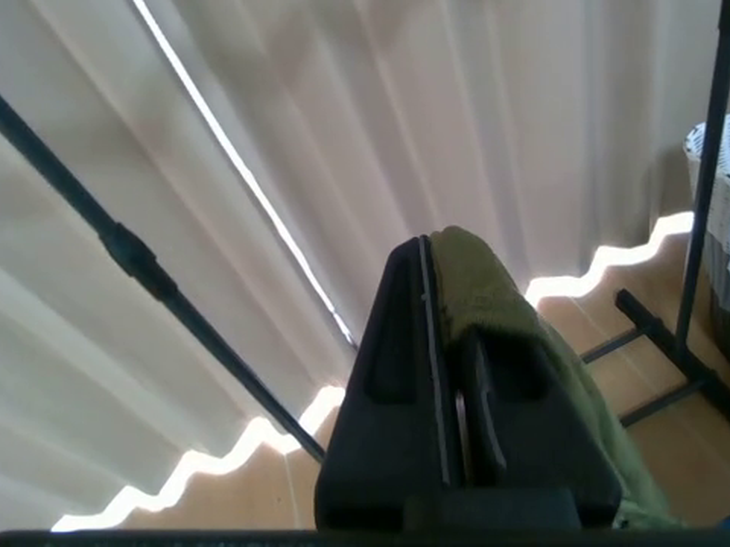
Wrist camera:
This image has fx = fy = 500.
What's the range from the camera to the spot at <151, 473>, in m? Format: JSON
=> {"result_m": 1.244}
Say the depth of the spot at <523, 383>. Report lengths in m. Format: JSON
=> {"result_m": 0.088}
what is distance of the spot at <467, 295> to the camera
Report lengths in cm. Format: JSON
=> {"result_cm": 10.3}
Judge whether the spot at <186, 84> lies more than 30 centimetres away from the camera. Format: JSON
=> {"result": true}
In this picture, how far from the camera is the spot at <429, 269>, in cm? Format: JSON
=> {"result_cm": 11.5}
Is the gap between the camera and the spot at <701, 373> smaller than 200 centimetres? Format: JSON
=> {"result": true}
